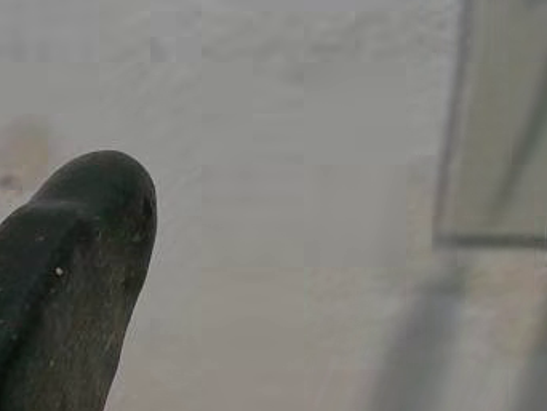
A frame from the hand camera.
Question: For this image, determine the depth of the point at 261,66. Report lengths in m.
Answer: Roughly 0.200 m.

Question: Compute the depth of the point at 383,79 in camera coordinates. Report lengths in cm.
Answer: Around 20.1 cm.

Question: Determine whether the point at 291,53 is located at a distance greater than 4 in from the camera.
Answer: Yes.

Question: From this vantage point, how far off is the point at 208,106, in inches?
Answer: About 8.2 in from the camera.

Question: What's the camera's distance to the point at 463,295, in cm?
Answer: Around 24.1 cm.

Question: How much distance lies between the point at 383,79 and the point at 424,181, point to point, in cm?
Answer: roughly 4.0 cm

